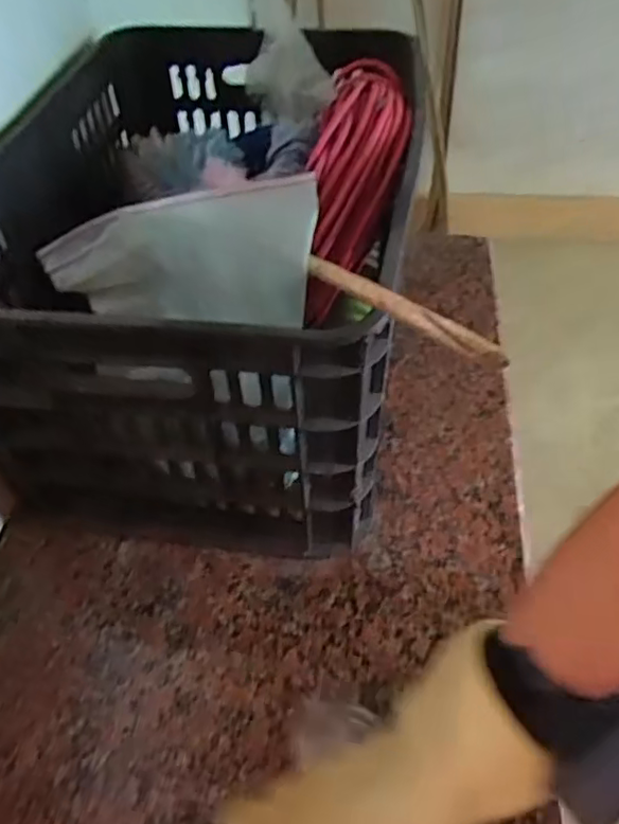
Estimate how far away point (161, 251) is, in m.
0.433
